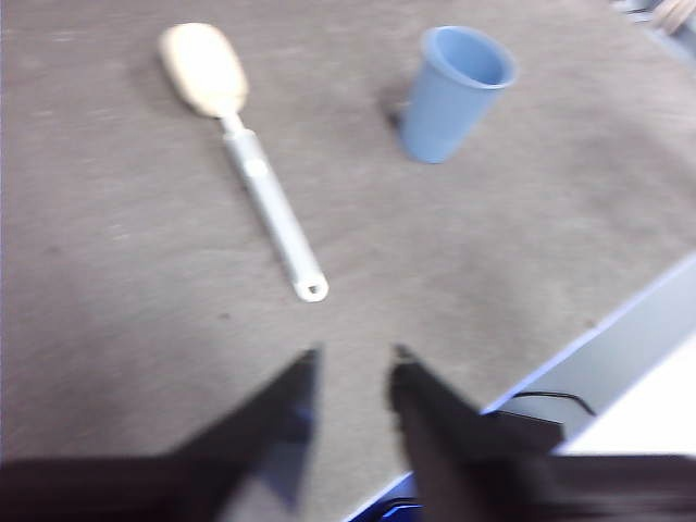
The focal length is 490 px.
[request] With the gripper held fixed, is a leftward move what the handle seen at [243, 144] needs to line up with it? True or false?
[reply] false
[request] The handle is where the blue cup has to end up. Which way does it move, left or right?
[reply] left
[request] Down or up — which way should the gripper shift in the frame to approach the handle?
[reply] up
